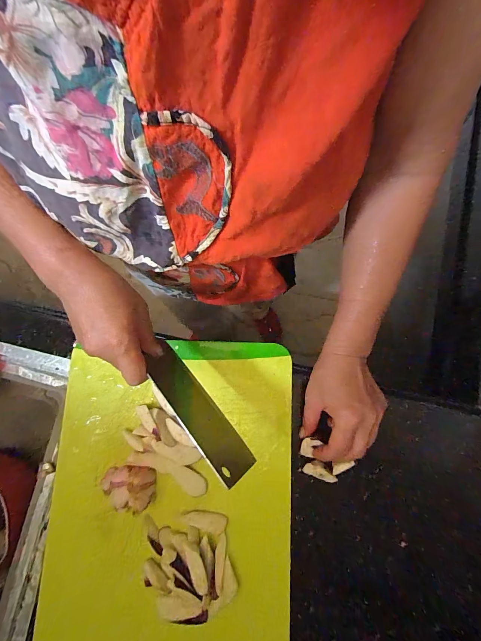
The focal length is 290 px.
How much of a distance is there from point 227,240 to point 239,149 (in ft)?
0.24

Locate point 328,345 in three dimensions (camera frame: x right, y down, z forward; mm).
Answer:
(98, 28, 321)

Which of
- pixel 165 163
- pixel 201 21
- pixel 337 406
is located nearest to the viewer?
pixel 201 21

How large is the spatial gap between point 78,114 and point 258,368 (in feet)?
0.95

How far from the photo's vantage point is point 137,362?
25.4 centimetres

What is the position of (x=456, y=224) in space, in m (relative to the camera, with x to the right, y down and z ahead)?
(0.294, -0.131, 0.390)

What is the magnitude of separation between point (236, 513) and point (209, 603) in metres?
0.09

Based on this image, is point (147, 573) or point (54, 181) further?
point (147, 573)

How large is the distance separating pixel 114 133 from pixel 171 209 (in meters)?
0.06

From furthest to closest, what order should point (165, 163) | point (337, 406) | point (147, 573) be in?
1. point (147, 573)
2. point (337, 406)
3. point (165, 163)

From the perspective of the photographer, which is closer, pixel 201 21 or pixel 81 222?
pixel 201 21

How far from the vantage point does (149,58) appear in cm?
13.6

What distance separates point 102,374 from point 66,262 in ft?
0.60

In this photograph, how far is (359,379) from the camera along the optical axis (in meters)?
0.30

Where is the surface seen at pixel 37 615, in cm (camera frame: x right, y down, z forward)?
(-24.5, 35.6, 34.7)

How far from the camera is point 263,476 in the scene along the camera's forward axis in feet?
1.13

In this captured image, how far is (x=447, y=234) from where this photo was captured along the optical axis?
400 mm

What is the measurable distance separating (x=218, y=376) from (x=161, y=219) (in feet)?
0.68

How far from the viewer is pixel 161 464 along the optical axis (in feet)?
1.10

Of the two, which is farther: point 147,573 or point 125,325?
point 147,573

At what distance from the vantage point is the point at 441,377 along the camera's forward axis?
0.40 m

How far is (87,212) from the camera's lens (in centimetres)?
21.7

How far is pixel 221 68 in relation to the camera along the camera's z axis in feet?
0.49
